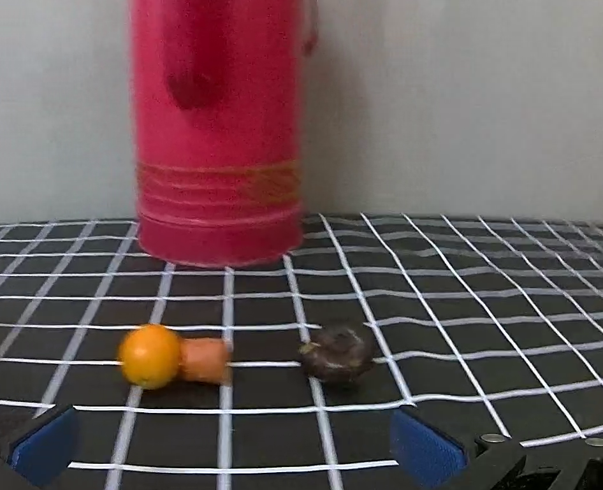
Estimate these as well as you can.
The distance from the camera to the spot at pixel (387, 253) is 16.4 in.
In this photo, of the spot at pixel (142, 185) and the spot at pixel (105, 202), the more distant one is the spot at pixel (105, 202).
The real-world distance between the spot at pixel (271, 36) and the spot at pixel (387, 253) is approximately 8.1 in.
As the crow flies, the spot at pixel (55, 21) to the spot at pixel (476, 139) is 18.9 in.
Going straight from the spot at pixel (142, 185) to the spot at pixel (105, 202) covers 5.1 in.
The spot at pixel (55, 21) appears at a camera distance of 16.3 in.
Between the spot at pixel (476, 139) and the spot at pixel (399, 352), the lens is nearest to the spot at pixel (399, 352).
